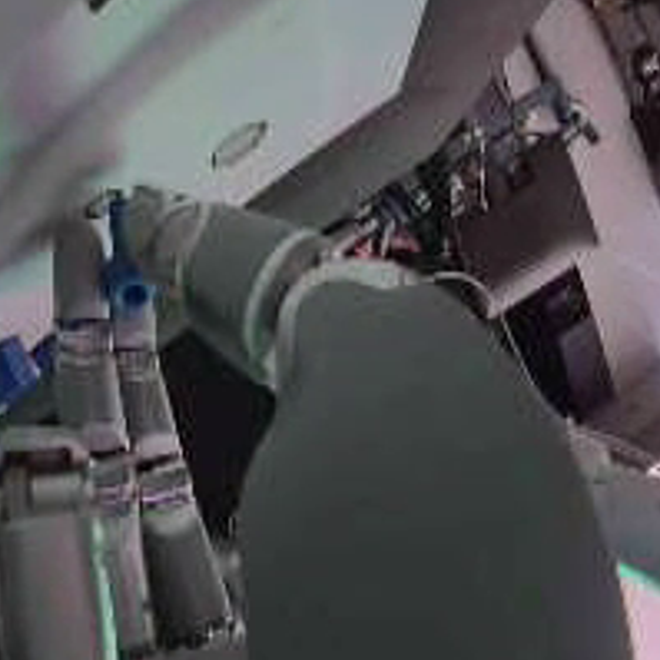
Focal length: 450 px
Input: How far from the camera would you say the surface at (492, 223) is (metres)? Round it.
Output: 1.5m
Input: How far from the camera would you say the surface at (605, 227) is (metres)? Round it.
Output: 2.7m
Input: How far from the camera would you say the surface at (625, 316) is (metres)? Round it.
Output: 2.8m
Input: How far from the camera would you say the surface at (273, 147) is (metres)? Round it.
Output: 0.2m
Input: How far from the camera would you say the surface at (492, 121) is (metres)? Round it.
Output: 1.4m
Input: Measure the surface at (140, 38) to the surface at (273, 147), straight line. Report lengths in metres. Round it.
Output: 0.1m
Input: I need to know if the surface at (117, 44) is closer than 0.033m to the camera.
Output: nope
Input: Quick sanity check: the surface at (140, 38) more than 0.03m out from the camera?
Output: yep
